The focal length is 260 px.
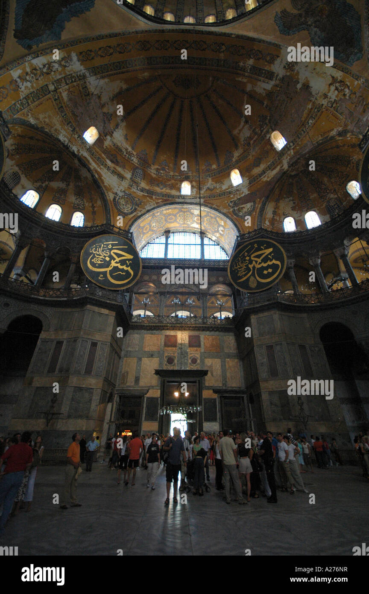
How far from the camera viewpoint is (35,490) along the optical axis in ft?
19.6

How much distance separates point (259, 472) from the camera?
240 inches

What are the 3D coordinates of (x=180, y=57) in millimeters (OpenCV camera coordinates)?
(-275, -16220, 17344)

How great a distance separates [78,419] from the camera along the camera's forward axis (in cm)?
1194

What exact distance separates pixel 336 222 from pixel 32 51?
1934 cm

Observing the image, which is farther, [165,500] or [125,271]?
[125,271]

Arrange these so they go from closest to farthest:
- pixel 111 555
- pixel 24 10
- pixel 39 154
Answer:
pixel 111 555 < pixel 24 10 < pixel 39 154

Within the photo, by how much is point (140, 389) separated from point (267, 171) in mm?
17441

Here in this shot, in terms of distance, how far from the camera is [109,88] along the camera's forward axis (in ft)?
56.4

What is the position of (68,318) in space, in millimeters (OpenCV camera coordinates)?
(-6594, 1222, 14477)

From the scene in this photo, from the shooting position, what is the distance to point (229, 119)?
19781 mm

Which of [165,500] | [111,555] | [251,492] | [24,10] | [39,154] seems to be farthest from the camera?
[39,154]

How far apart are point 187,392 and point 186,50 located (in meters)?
22.5

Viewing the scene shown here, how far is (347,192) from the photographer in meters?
15.9

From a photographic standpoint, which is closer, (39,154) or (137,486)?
(137,486)

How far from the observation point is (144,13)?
50.2 feet

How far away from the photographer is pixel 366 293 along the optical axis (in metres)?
13.5

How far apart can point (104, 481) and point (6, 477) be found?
4.53 metres

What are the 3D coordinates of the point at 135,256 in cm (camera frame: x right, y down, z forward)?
(-307, -253, 1605)

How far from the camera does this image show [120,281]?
600 inches

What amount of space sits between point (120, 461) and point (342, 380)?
14249 mm

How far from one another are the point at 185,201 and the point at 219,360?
495 inches

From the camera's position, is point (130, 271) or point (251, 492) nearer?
point (251, 492)
